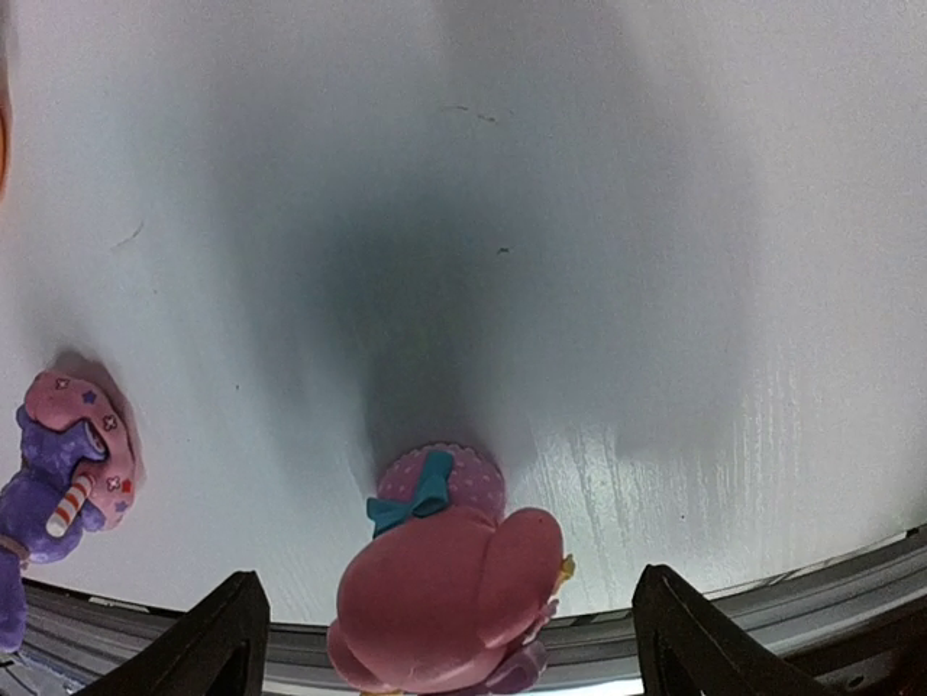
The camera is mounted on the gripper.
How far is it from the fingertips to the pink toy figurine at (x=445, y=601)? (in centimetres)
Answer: 1.2 cm.
